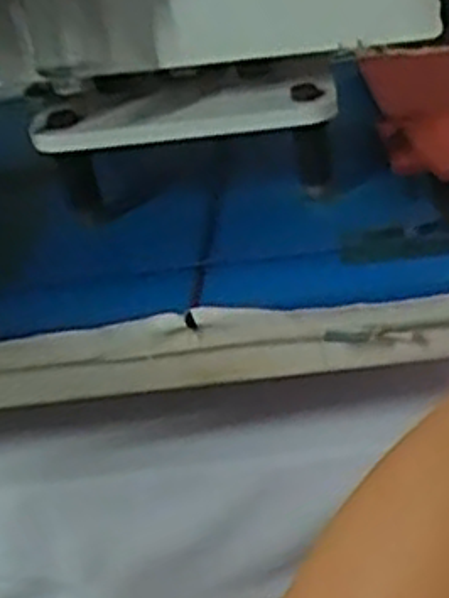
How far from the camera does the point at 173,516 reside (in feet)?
2.00

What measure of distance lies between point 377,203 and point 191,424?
0.19 metres

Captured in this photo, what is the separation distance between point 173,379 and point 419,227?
17.5 cm

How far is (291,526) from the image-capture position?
0.61 m

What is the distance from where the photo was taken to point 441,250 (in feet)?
1.83

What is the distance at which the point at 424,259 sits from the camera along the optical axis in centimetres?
55.0

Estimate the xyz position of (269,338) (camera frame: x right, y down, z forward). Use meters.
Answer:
(0.026, 0.023, 0.549)

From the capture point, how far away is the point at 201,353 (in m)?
0.56

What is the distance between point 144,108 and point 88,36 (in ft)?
0.21

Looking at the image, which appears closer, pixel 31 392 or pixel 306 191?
pixel 31 392

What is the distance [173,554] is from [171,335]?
15.6 centimetres

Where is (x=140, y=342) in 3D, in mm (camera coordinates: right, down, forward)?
(-46, 25, 550)

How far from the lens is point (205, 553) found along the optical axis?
60.9 centimetres

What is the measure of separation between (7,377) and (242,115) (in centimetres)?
20.9

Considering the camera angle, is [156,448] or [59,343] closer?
[59,343]

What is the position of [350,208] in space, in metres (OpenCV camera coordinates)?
(0.081, -0.057, 0.621)

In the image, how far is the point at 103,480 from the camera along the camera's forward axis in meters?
0.62

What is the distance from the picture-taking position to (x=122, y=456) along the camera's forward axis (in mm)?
634

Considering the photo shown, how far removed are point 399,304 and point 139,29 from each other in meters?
0.23

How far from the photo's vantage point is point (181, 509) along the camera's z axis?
609 mm
